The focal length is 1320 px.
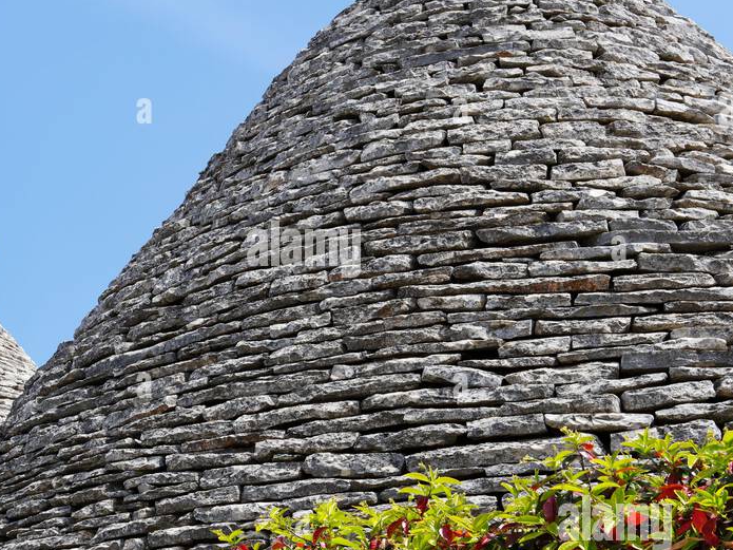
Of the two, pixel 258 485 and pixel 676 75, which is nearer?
pixel 258 485

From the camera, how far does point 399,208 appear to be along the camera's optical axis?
25.2 ft

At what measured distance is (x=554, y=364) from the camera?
668 cm

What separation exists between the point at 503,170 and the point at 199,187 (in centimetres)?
256

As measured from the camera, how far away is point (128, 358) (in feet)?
26.7

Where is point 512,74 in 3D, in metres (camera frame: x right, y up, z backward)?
(0.92, 1.27, -8.45)

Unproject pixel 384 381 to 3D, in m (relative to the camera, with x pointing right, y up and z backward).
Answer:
(0.09, -0.55, -6.84)

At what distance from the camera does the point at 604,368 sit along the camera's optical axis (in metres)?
6.59

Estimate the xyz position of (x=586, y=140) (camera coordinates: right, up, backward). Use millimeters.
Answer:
(1300, 791, -7864)

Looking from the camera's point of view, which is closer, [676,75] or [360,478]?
[360,478]

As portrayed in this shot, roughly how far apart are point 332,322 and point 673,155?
7.42 ft

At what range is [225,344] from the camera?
7.59 metres

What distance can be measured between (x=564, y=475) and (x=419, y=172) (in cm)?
384

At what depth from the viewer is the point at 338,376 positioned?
22.9ft

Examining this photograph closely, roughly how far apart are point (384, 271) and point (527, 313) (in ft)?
2.93

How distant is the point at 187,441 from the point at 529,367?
6.35ft

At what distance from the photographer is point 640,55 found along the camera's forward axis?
8.68m

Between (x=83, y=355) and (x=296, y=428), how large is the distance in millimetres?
2341

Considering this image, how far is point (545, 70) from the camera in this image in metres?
8.46

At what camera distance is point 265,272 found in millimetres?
7837
